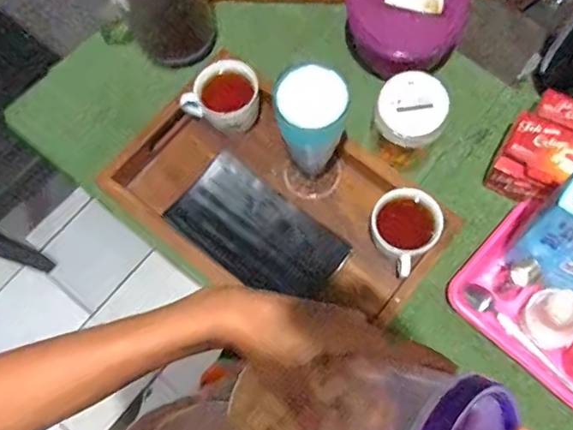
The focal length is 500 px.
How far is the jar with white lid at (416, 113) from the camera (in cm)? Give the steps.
Edges: (406, 71), (406, 168)
Real size ≈ 12.4 cm
Apparent size = 168 − 71 = 97 px
Depth = focal length × real size ÷ apparent size = 500 × 12.4 ÷ 97 = 63.9 cm
